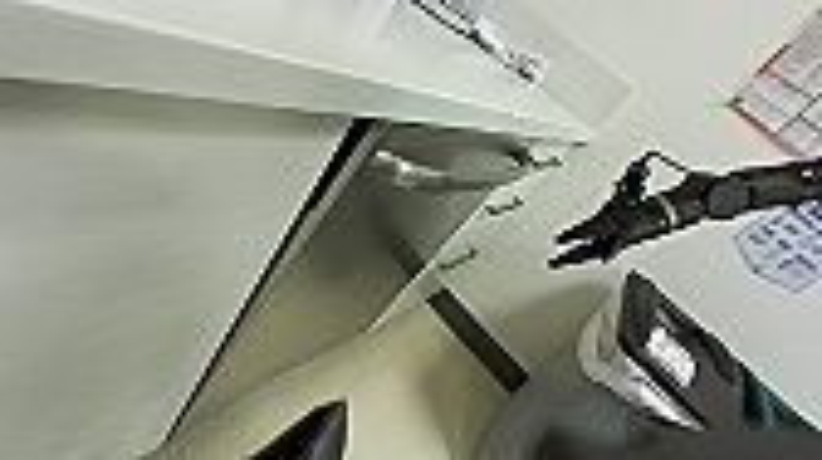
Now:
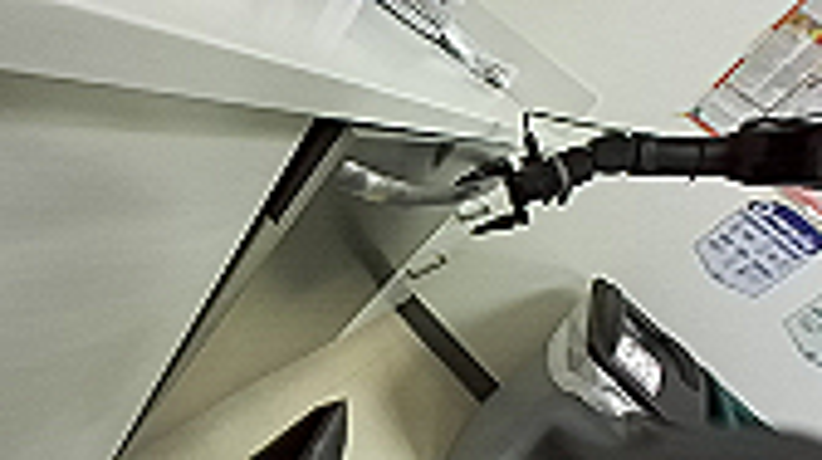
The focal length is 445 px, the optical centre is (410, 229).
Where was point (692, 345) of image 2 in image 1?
[729, 340]
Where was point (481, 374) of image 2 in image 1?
[511, 365]
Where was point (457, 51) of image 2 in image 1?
[491, 46]
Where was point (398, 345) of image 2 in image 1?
[429, 335]
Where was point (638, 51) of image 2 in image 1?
[676, 39]
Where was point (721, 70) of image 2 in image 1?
[765, 56]
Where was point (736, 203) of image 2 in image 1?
hidden
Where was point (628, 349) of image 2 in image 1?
[661, 343]
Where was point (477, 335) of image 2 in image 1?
[507, 326]
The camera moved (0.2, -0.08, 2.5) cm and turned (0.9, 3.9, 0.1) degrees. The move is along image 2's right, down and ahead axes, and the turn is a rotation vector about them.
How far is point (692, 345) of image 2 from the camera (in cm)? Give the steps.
Match in image 1: (729, 340)
Lens distortion: small
Corrected for the turn = (729, 340) rotated by (-0.9, -3.9, -0.1) degrees = (687, 342)
Parallax in x = 687 - 692 = -5 px, too small to triangulate
Estimated depth ~ 134.3 cm
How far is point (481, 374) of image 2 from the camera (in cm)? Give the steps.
Match in image 1: (511, 365)
Lens distortion: small
Corrected for the turn = (511, 365) rotated by (-0.9, -3.9, -0.1) degrees = (480, 371)
Parallax in y = 371 - 374 = -3 px, too small to triangulate
Estimated depth ~ 165.1 cm
